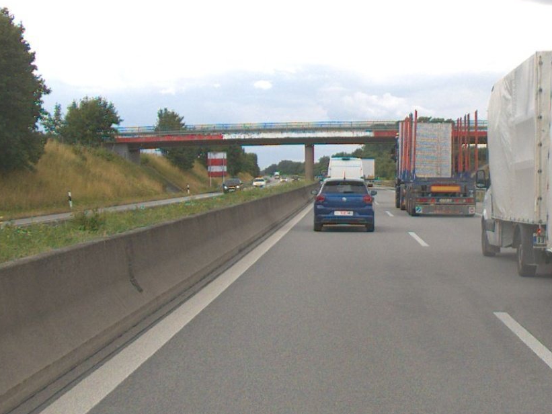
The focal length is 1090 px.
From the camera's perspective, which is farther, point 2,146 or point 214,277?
point 2,146

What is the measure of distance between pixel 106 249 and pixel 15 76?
61.2 meters

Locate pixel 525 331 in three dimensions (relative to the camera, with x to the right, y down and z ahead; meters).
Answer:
(2.49, 1.19, 10.72)

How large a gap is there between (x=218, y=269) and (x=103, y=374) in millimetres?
9342

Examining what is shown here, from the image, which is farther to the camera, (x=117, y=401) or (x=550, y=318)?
(x=550, y=318)

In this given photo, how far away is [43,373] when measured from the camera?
8012mm

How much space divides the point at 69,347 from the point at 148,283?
3.99 metres

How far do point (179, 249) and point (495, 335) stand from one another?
245 inches

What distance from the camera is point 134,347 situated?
991 cm

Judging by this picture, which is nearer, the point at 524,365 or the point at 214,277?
the point at 524,365

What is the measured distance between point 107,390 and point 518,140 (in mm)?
10679

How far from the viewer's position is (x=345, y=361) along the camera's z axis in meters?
9.13

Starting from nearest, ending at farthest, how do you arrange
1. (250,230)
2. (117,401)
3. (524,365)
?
(117,401), (524,365), (250,230)

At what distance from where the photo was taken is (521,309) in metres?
12.5

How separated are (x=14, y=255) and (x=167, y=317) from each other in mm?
2470

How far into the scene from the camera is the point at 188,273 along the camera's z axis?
14998 mm

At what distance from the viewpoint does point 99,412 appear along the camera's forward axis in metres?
7.21

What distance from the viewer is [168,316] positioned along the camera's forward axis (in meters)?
12.1

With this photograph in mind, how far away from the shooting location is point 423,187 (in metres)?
40.8

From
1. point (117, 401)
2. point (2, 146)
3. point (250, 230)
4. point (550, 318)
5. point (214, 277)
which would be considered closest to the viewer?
point (117, 401)

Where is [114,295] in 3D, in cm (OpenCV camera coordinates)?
(-160, 84, 1104)

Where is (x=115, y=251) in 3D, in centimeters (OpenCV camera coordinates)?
(-165, 44, 1152)

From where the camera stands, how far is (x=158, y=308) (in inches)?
488
